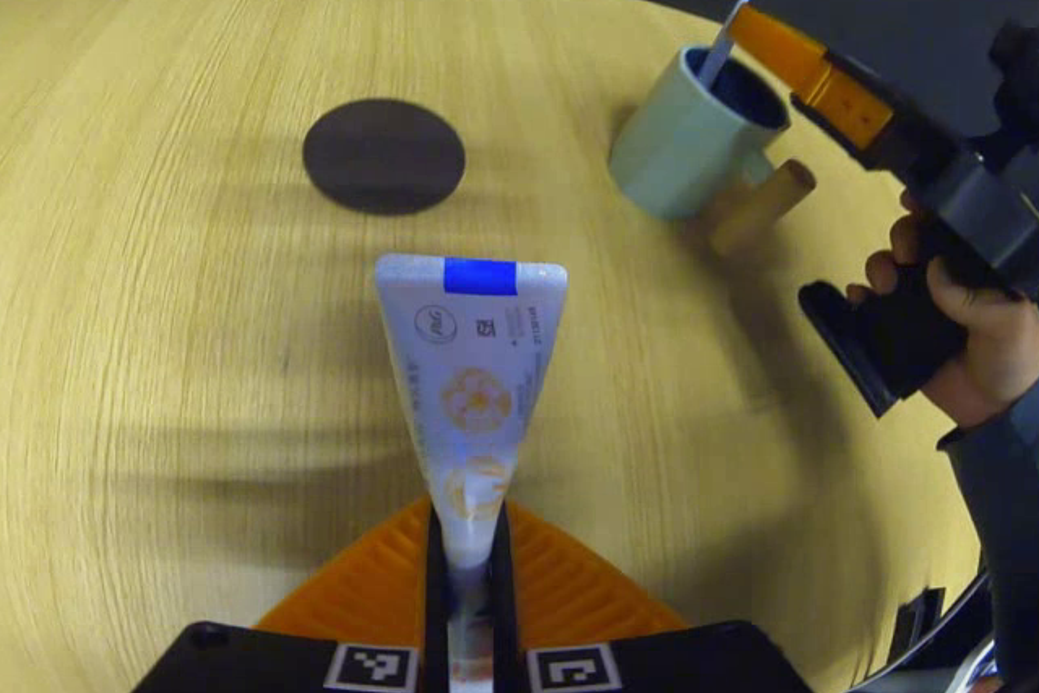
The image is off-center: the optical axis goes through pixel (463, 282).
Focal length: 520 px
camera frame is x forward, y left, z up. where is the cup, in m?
[0.249, -0.131, 0.079]
